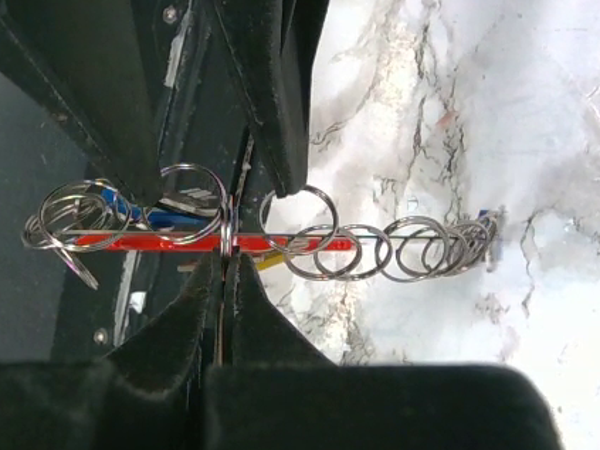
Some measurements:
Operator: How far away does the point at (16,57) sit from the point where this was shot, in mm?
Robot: ~96 mm
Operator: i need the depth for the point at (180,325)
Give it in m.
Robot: ~0.095 m
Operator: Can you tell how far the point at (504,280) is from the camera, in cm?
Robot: ~31.1 cm
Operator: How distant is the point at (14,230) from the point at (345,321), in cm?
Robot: ~28.4 cm
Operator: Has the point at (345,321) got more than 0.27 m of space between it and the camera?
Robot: yes
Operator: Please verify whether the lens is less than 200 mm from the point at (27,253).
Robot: no
